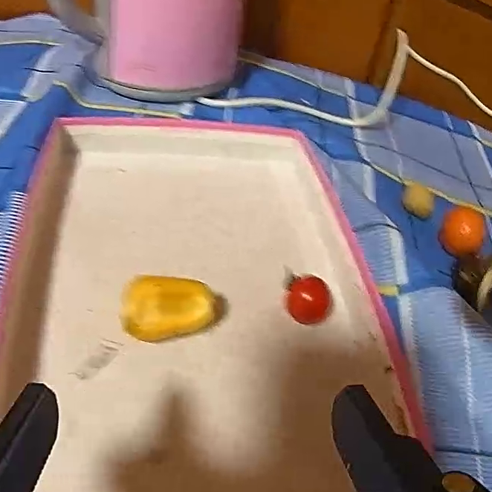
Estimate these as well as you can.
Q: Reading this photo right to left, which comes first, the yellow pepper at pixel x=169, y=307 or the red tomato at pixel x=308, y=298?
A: the red tomato
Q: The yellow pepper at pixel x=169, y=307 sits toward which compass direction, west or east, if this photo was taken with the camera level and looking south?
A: east
